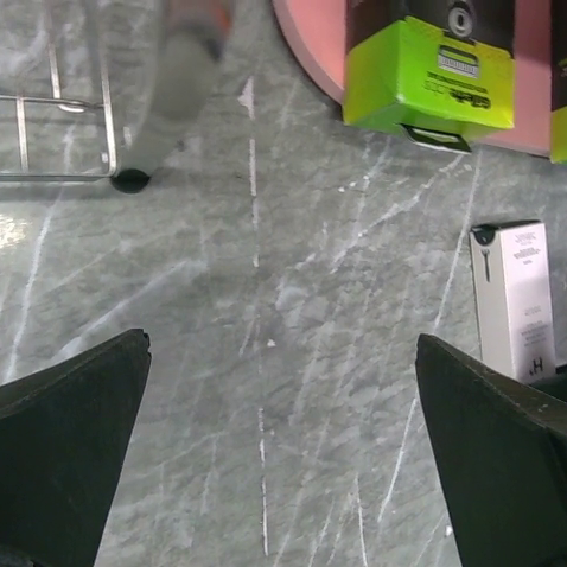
Prompt: Say whether the arm needs to shift left or right to align with the pink board at x=313, y=24.
Response: For the pink board at x=313, y=24, it's right.

Prompt: What is the depth gap between the gripper fingertips and the black-and-lime box at x=428, y=62, along the approach direction only? (in cm)
Response: Close to 18.8 cm.

Prompt: Left or right of the claw is the black-and-lime box at x=428, y=62?
Response: Hmm, right.

Prompt: What is the depth gap between the gripper fingertips and the pink board at x=313, y=24, along the approach direction only? (in cm)
Response: Approx. 22.8 cm.

